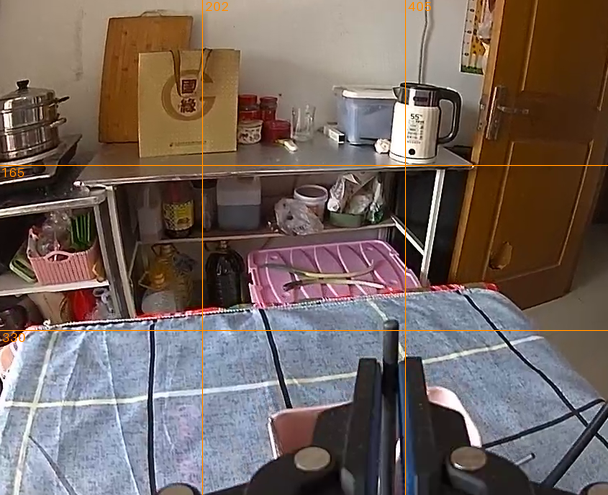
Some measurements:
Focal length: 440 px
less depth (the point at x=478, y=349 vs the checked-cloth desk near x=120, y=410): checked-cloth desk near x=120, y=410
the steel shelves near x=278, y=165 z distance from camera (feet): 4.2
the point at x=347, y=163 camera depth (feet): 4.3
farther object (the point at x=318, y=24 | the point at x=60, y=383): point at x=318, y=24
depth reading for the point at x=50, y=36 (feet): 4.2
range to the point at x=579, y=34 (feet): 4.1
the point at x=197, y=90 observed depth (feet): 4.1
